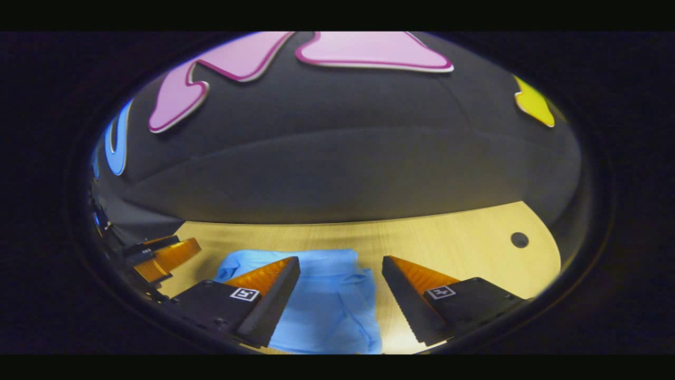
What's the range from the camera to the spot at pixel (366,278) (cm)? Approx. 23.8 cm
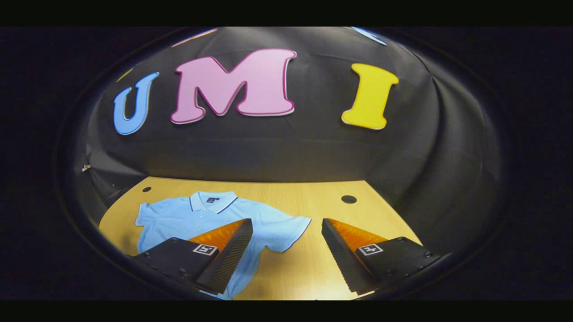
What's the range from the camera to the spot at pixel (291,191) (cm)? Approx. 48.3 cm
